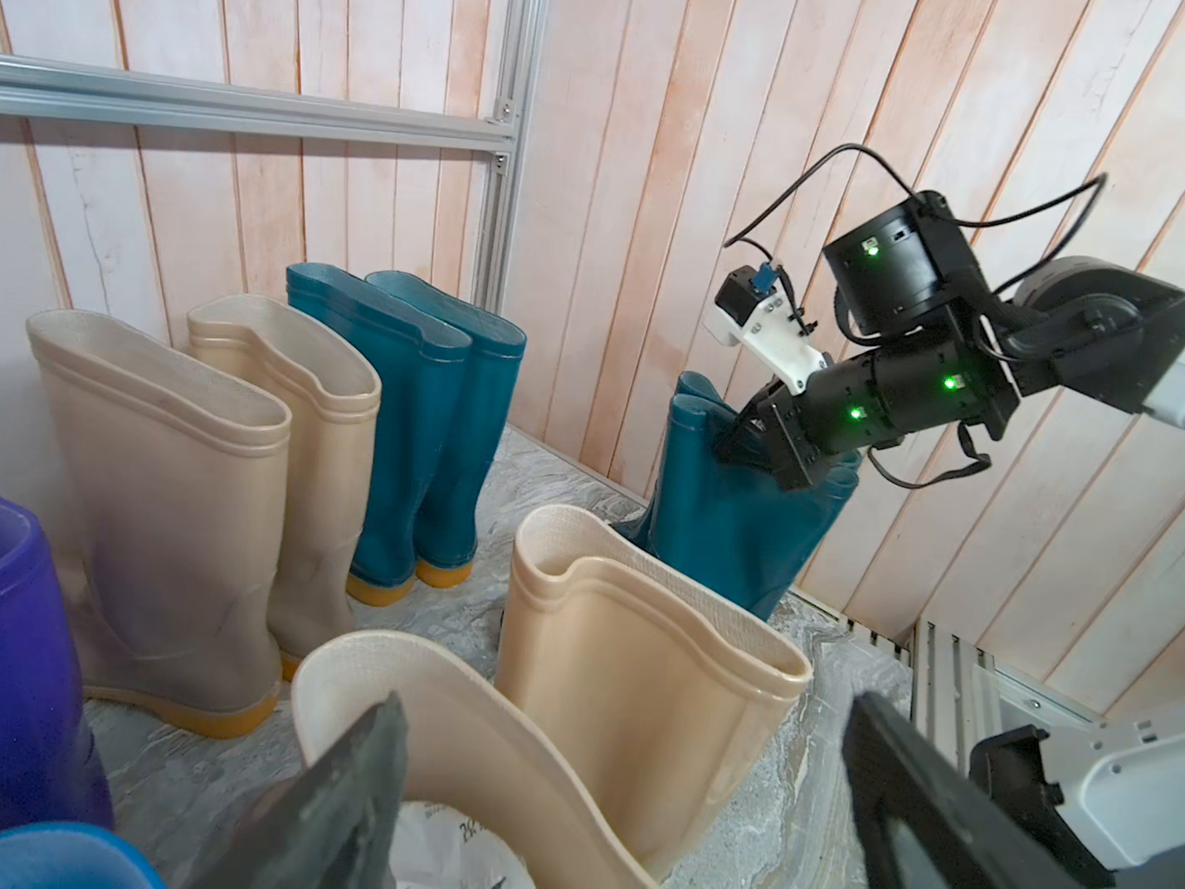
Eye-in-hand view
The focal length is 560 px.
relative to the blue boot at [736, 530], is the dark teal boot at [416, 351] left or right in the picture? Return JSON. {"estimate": "left"}
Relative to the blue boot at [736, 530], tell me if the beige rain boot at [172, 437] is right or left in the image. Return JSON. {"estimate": "left"}
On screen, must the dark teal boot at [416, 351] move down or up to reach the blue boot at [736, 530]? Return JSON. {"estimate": "down"}
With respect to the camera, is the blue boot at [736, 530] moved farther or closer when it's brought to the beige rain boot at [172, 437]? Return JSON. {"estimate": "closer"}
